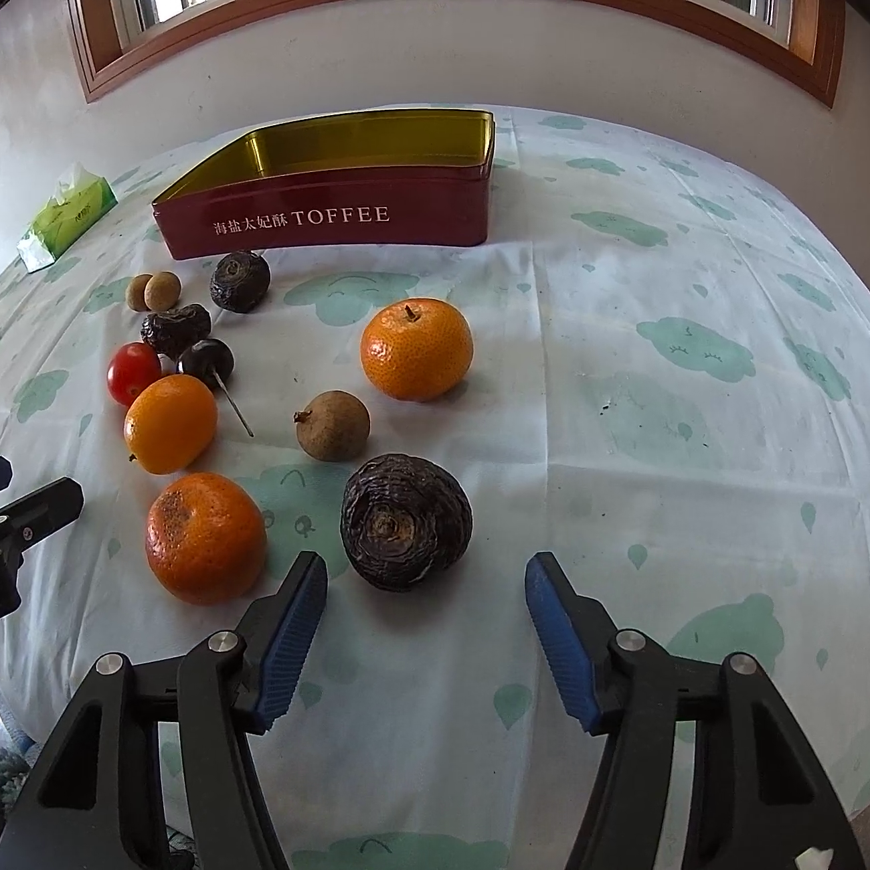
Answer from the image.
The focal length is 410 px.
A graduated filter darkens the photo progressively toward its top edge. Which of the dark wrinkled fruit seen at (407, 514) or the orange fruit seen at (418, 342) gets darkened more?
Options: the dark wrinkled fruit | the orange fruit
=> the orange fruit
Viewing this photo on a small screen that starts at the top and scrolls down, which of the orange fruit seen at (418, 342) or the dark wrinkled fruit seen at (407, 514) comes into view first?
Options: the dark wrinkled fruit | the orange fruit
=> the orange fruit
